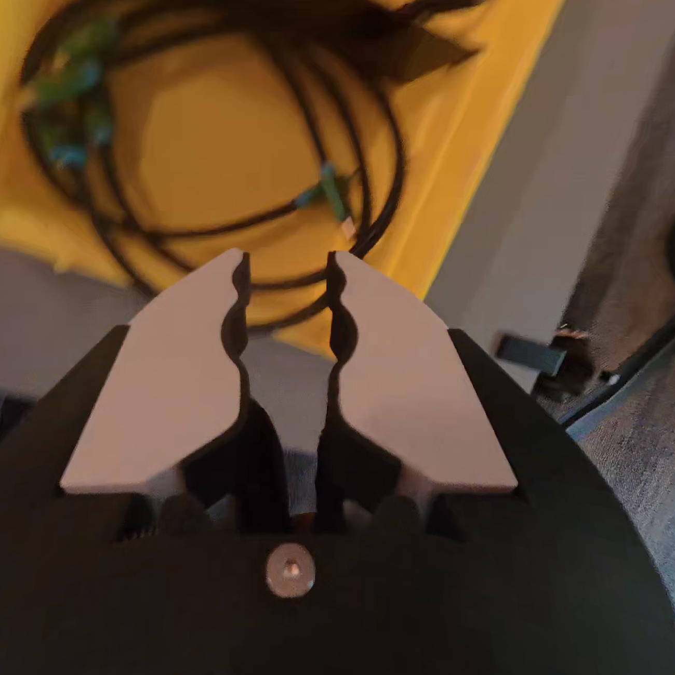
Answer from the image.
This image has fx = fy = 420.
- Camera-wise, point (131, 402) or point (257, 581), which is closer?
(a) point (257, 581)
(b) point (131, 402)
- a
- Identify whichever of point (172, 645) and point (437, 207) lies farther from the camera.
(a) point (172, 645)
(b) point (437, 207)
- b
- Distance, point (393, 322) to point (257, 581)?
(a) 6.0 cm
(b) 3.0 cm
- a
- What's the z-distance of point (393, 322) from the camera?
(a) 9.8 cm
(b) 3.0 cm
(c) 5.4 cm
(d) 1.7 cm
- a
